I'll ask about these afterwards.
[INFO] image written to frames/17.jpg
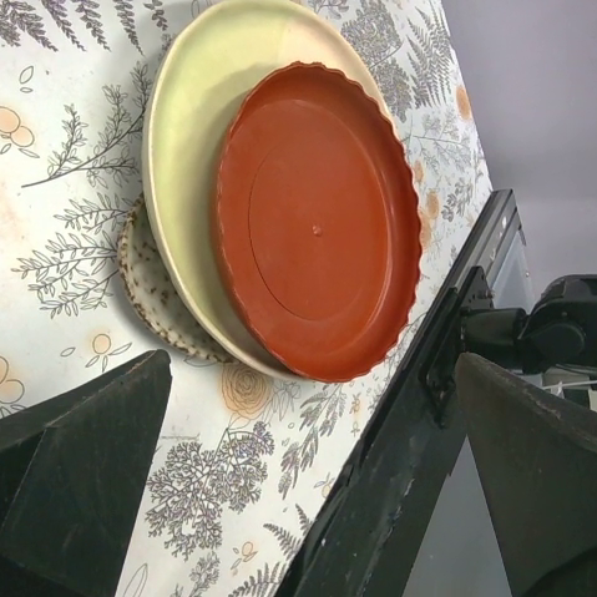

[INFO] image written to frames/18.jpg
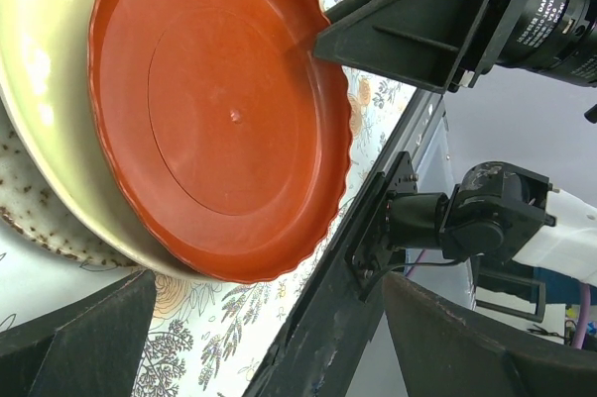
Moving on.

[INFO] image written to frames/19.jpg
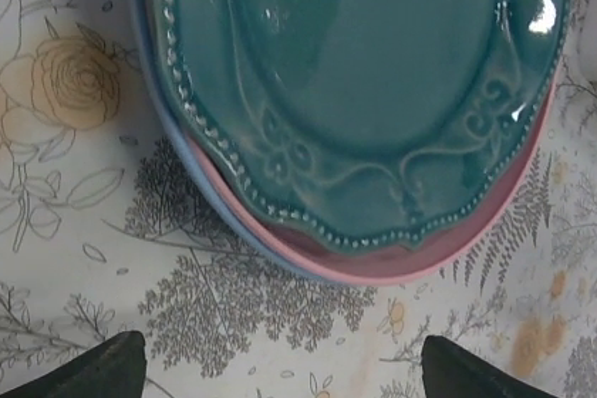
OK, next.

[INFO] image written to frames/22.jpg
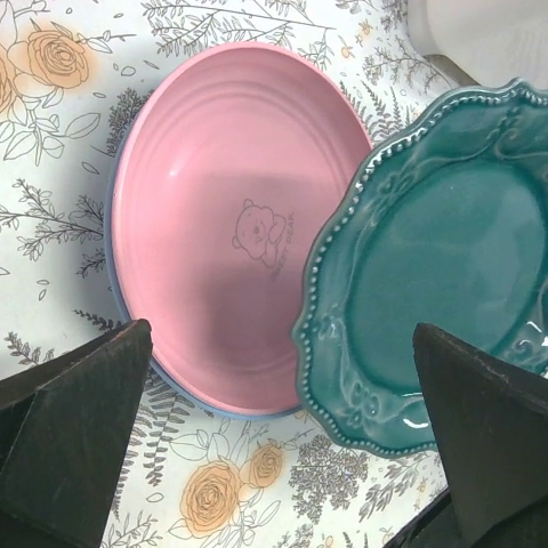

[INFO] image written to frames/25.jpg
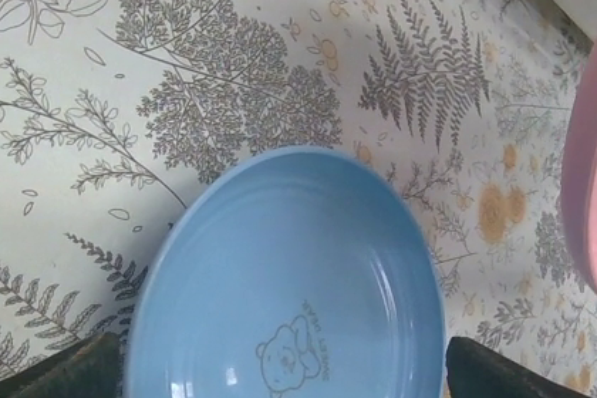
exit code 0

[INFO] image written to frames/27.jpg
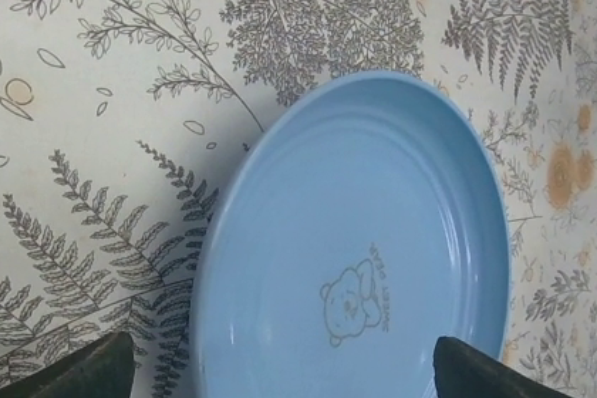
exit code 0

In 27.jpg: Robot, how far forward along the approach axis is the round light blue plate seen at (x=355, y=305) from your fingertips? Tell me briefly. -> Close to 7.4 cm.
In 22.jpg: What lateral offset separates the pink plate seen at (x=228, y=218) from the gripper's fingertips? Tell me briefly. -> About 3.1 cm left, I think.
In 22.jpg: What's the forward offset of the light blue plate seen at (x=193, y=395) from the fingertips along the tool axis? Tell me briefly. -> 1.0 cm or so.
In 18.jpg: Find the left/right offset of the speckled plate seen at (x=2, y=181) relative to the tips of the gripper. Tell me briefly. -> That's 9.6 cm left.
